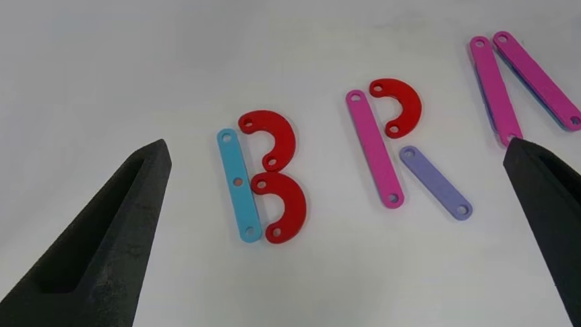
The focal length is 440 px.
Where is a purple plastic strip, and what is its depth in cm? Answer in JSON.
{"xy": [427, 172], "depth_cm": 40.5}
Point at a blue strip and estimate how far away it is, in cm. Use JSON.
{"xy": [226, 137], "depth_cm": 43.9}
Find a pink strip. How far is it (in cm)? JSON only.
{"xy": [376, 152], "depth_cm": 41.3}
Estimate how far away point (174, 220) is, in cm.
41.6
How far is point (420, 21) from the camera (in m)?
0.486
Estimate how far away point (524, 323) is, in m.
0.349
